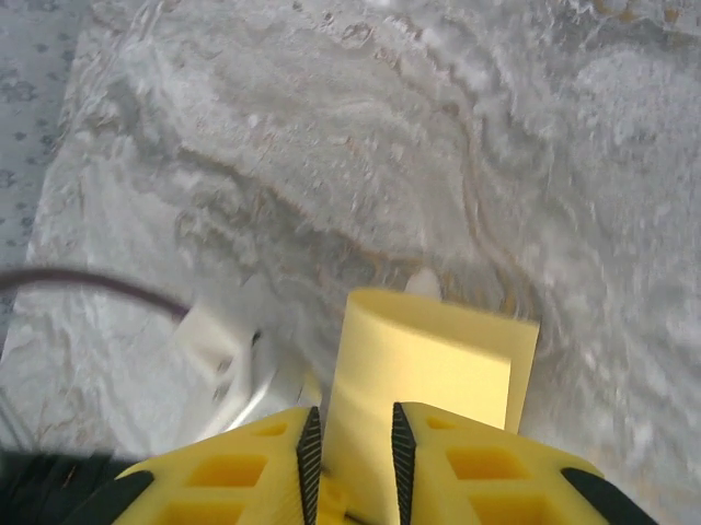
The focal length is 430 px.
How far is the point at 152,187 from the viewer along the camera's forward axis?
0.371 metres

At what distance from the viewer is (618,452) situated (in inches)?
6.29

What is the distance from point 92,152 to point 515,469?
0.511 metres

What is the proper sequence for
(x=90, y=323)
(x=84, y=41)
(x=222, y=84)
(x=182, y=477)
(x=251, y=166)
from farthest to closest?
(x=84, y=41), (x=90, y=323), (x=222, y=84), (x=251, y=166), (x=182, y=477)

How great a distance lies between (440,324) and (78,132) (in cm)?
48.6

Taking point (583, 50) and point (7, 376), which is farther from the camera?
point (7, 376)

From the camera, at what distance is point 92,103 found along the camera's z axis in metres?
0.464

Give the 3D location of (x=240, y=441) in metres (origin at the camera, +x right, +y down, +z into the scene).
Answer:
(-0.019, 0.030, 0.073)

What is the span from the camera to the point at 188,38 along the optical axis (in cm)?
36.5

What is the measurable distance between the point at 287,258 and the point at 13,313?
467mm

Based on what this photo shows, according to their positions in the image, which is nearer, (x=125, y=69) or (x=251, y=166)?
(x=251, y=166)

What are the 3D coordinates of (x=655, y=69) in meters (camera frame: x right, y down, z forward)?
(0.119, -0.076, 0.167)

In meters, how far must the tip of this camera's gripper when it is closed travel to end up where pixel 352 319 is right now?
0.100

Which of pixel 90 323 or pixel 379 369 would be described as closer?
pixel 379 369

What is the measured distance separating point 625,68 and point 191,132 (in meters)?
0.300

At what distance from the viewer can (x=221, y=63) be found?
333 mm

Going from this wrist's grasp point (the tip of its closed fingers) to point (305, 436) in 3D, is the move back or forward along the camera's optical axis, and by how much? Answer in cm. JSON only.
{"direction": "back", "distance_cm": 1.9}

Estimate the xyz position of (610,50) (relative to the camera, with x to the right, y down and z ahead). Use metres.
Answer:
(0.108, -0.088, 0.176)

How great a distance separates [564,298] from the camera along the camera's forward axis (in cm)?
17.6

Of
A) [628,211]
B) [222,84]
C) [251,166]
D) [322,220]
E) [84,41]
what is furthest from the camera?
[84,41]

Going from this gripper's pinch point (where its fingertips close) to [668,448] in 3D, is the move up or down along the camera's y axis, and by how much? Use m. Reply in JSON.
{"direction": "down", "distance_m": 0.031}

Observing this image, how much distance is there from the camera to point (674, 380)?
15.3 cm

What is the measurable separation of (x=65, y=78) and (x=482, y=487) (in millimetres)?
707

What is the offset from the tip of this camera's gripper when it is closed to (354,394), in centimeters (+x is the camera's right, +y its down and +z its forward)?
(0.0, 2.6, 10.5)

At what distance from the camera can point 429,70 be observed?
22.5 centimetres

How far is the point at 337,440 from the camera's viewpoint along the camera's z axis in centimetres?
21.3

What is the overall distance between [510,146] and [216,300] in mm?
218
